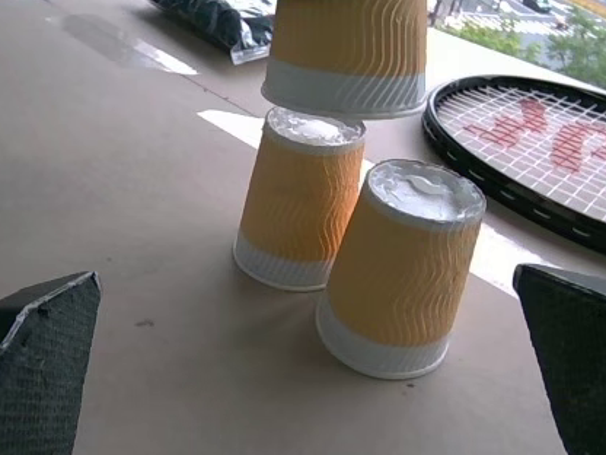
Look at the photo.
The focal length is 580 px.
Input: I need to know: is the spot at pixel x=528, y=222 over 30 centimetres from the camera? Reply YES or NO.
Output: YES
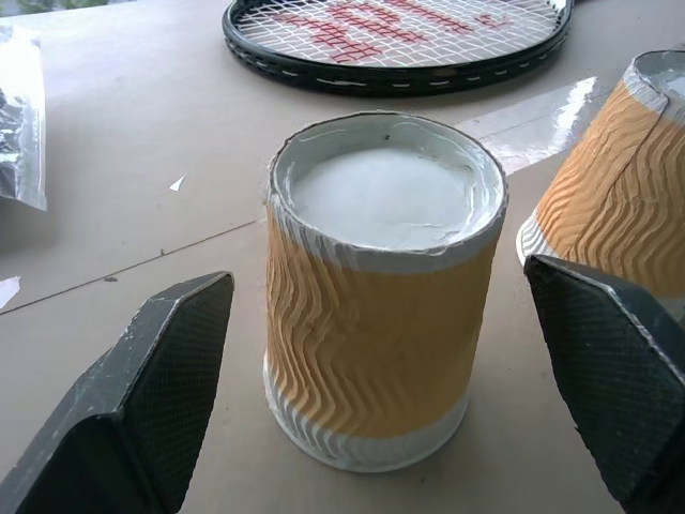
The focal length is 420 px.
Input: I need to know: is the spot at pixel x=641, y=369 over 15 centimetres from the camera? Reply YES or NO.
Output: NO
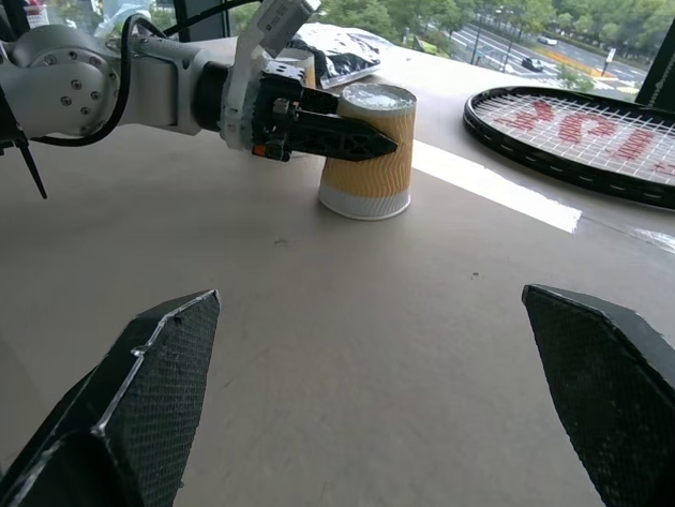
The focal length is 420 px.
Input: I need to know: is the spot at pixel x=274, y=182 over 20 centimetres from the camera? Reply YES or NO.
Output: YES
